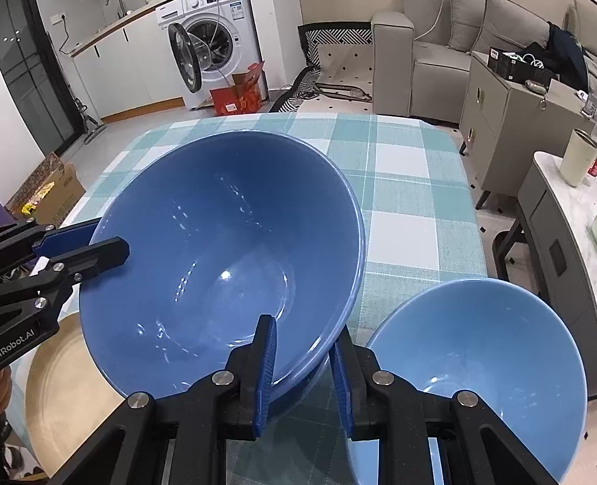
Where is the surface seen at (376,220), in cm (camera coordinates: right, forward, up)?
(8.8, 31.0, 2.5)

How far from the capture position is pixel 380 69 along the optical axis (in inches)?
42.76

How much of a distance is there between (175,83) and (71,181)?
44.09 inches

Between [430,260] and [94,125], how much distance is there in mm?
2912

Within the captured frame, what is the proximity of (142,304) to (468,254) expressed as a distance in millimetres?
308

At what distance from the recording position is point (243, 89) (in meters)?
1.323

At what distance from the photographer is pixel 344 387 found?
0.074 meters

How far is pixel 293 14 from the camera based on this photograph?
1386mm

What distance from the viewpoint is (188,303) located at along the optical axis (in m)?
0.189

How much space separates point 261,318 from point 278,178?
0.301ft

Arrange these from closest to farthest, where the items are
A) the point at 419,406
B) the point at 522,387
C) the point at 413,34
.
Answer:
the point at 419,406
the point at 522,387
the point at 413,34

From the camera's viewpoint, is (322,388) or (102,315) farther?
(322,388)

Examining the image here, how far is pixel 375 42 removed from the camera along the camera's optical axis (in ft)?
3.193

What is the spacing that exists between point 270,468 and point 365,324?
14.9 cm

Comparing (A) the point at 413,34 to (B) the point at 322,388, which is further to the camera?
(A) the point at 413,34

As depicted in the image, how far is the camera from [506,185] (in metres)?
0.706

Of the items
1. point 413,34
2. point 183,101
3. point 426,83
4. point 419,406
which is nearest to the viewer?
point 419,406

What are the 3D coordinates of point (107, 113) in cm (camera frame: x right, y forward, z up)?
(-180.3, 200.2, 125.0)

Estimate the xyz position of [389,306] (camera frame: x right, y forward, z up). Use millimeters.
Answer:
(84, 244, -58)

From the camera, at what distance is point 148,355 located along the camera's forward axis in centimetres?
14.4

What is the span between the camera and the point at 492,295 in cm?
15.3

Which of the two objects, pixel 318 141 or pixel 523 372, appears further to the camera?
pixel 318 141

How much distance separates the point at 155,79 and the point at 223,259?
218.0 cm
